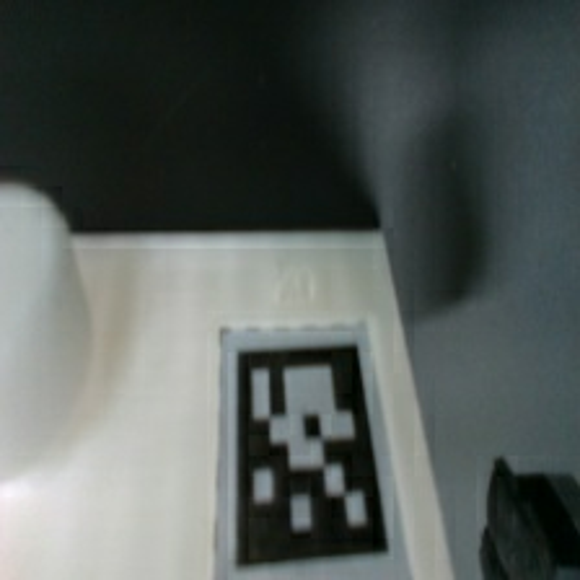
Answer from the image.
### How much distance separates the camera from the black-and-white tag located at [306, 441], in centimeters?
6.3 cm.

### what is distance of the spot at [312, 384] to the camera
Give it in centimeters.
6.6 cm.

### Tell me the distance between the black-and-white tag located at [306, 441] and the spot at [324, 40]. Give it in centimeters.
3.5 cm.

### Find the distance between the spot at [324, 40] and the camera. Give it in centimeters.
6.3 cm.

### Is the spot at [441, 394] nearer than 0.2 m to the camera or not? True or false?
True.

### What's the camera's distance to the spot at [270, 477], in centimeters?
6.0 cm.

